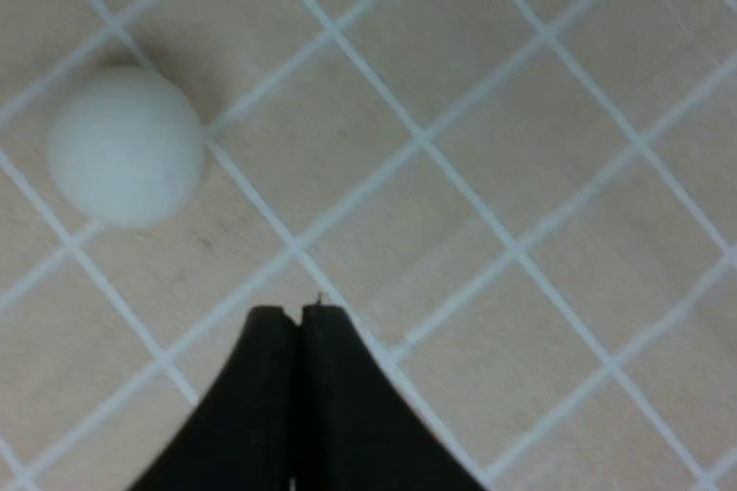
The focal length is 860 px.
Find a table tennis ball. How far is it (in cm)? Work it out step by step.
Pixel: (126, 147)
Edges: (70, 93), (185, 205)
Apparent size = sqrt((185 - 70)**2 + (205 - 93)**2) = 161 px
Physical size ~ 3.9 cm
Distance from the camera = focal length * physical size / apparent size = 860 * 3.9 / 161 = 20.8 cm
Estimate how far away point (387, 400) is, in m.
0.09
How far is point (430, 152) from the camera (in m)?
0.24
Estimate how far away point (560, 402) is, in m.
0.24
